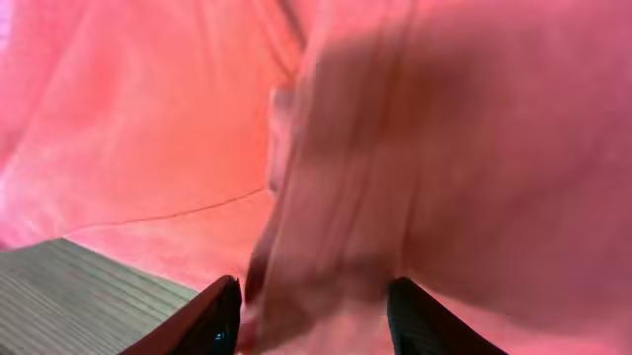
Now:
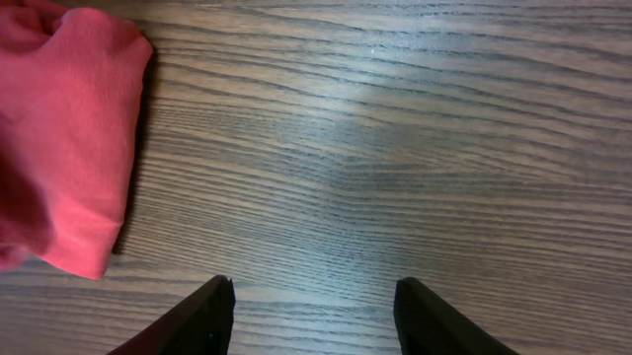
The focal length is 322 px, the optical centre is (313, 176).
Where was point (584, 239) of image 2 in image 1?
out of view
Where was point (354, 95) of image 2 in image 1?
out of view
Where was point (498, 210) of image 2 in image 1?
out of view
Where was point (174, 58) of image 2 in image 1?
out of view
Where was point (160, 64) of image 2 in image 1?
out of view
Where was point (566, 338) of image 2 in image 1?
out of view
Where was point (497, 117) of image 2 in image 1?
out of view
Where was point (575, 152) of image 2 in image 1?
out of view
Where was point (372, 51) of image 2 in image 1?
out of view
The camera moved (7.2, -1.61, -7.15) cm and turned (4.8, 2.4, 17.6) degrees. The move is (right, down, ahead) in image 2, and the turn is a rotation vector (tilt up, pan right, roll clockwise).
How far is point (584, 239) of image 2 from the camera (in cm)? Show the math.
Same point in image 1: out of view, so can't triangulate
Depth ~ 16.2 cm
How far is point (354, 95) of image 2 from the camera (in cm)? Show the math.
Same point in image 1: out of view, so can't triangulate
Depth ~ 16.9 cm
